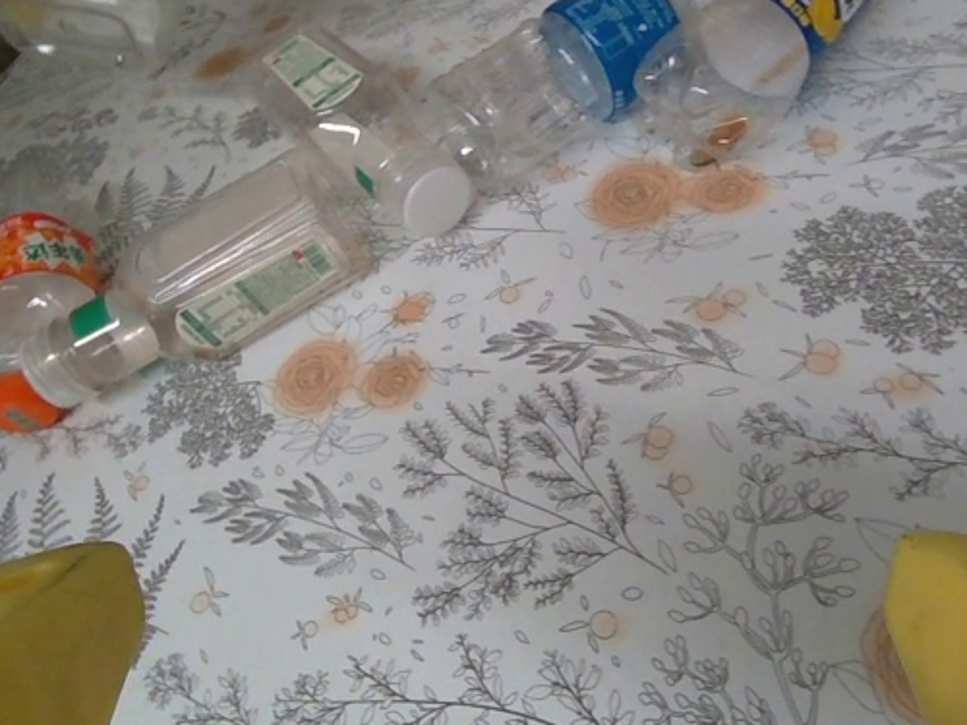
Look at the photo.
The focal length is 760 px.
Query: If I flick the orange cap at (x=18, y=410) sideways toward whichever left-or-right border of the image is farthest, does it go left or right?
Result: right
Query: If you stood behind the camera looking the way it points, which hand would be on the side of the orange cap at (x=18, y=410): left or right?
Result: left
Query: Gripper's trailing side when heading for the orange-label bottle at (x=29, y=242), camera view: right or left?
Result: right
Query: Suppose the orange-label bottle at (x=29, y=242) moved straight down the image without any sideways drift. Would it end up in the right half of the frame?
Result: no
